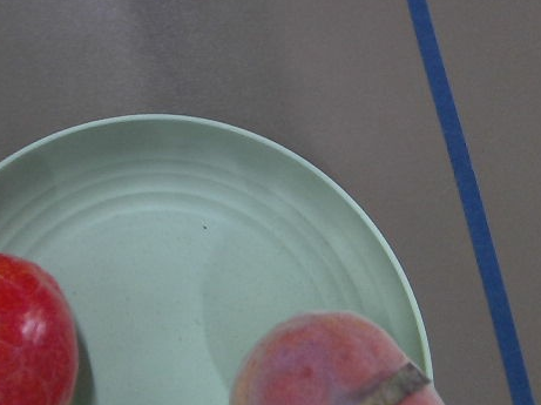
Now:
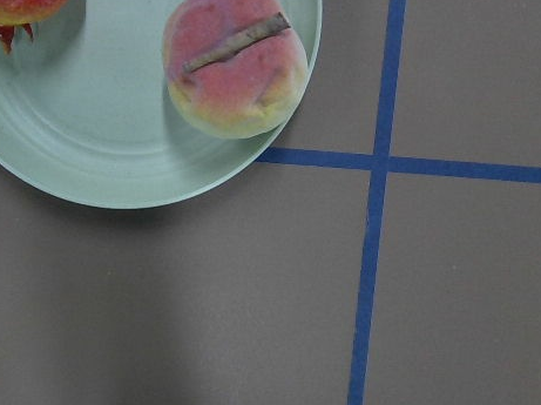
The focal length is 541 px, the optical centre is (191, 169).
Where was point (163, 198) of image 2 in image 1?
out of view
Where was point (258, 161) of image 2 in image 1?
out of view
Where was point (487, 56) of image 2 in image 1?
out of view
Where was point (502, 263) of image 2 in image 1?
out of view
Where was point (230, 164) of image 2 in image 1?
out of view
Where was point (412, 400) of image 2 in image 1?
out of view
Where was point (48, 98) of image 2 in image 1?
out of view
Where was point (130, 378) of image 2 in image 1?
out of view
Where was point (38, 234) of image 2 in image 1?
out of view
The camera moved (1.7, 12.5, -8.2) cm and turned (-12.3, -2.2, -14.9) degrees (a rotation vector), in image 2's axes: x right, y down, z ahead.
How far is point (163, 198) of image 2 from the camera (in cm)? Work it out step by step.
In image 1: out of view, so can't triangulate
Depth by eye ≈ 32.5 cm
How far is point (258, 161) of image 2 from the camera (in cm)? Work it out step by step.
In image 1: out of view, so can't triangulate
Depth by eye ≈ 34.7 cm
